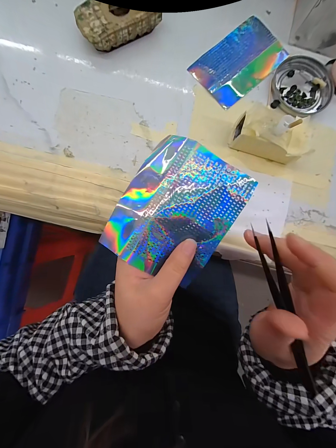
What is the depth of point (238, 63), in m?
0.25
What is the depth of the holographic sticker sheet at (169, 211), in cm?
17.4
